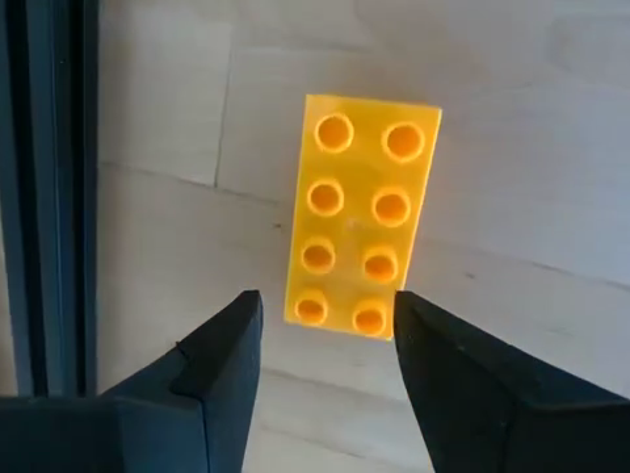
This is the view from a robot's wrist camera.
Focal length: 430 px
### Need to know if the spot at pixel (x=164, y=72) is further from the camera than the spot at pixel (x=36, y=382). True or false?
False

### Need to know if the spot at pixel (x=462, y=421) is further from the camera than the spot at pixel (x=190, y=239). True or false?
False

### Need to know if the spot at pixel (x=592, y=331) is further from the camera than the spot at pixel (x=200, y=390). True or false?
True

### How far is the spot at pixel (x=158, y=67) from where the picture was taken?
12.1 centimetres

